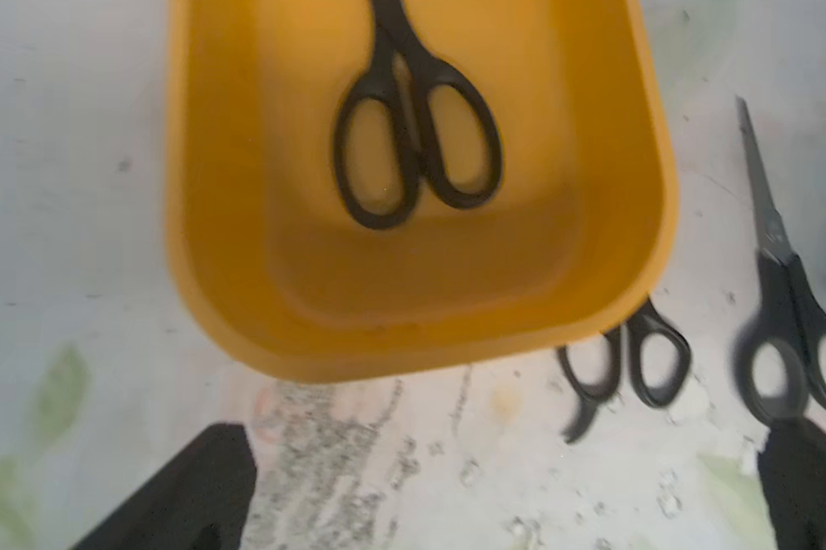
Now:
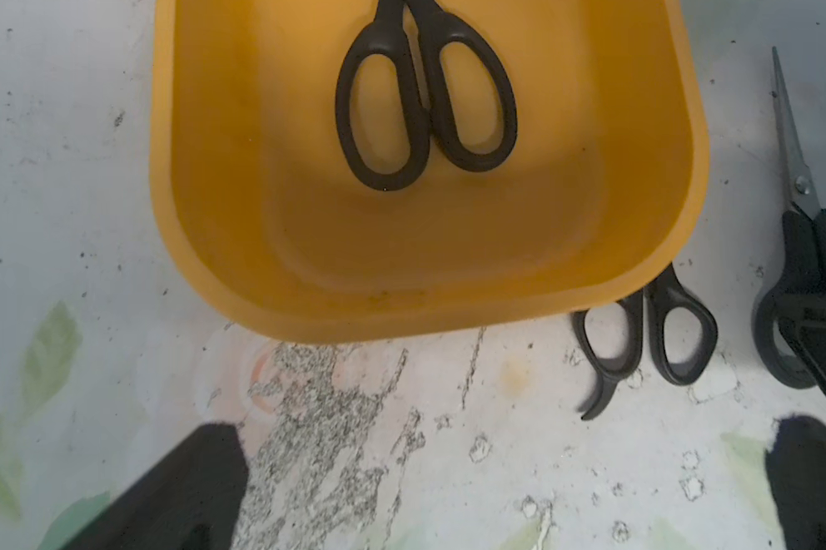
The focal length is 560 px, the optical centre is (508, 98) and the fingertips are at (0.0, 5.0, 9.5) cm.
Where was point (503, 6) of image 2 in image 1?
[488, 51]
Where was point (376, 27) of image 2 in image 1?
[370, 73]
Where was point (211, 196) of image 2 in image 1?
[216, 238]
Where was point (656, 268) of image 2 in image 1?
[634, 302]
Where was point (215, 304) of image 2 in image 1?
[219, 342]
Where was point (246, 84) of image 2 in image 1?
[247, 129]
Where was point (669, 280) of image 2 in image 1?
[646, 310]
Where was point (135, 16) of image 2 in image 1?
[141, 65]
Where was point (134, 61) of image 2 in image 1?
[141, 109]
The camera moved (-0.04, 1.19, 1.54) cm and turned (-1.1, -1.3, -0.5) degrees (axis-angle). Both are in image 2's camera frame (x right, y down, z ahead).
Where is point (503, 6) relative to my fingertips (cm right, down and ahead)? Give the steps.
In image 1: (488, 51)
Lens distortion: small, but non-square pixels can throw off triangulation
Depth ≈ 25.0 cm
Right of the camera ≈ -0.2 cm
Down from the camera ≈ -3.9 cm
From the fingertips = (right, down, depth) − fingertips = (-0.2, -3.9, 25.0) − (0.0, 5.0, 9.5) = (-0.2, -8.9, 15.5) cm
Would the fingertips close on that exact spot? no
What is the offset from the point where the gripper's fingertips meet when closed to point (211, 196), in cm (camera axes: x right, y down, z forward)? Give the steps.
In image 1: (216, 238)
Lens distortion: small, but non-square pixels can throw off triangulation
Depth ≈ 17.1 cm
Right of the camera ≈ -9.0 cm
Down from the camera ≈ 2.8 cm
From the fingertips = (right, down, depth) − fingertips = (-9.0, 2.8, 17.1) − (0.0, 5.0, 9.5) = (-9.0, -2.2, 7.6) cm
Would the fingertips close on that exact spot? no
